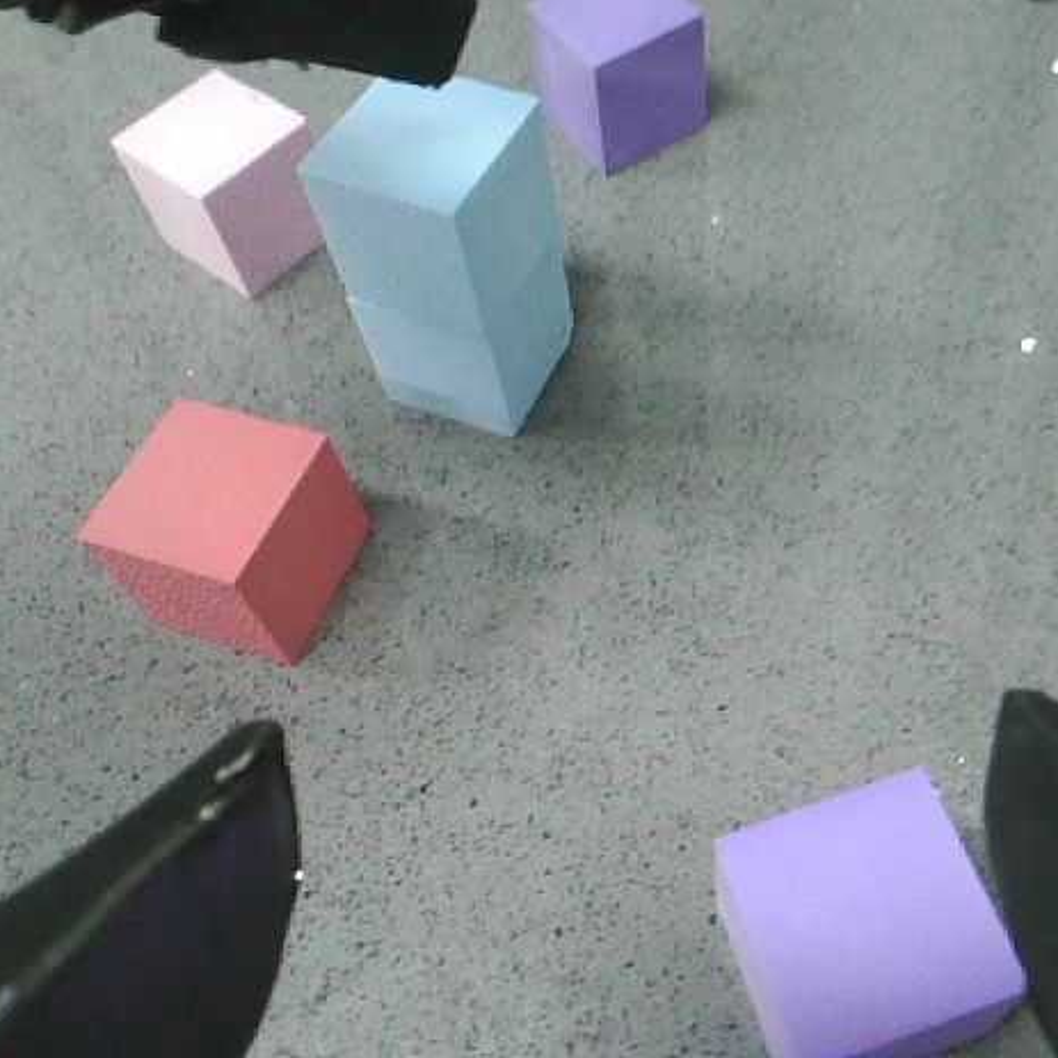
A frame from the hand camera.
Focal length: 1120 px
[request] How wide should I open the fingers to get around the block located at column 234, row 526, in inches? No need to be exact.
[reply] 3 inches.
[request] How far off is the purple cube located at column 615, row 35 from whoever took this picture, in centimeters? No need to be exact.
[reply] 50 centimeters.
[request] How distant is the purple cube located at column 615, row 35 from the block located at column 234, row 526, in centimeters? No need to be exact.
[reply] 28 centimeters.
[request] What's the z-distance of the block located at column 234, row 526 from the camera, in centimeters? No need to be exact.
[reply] 37 centimeters.
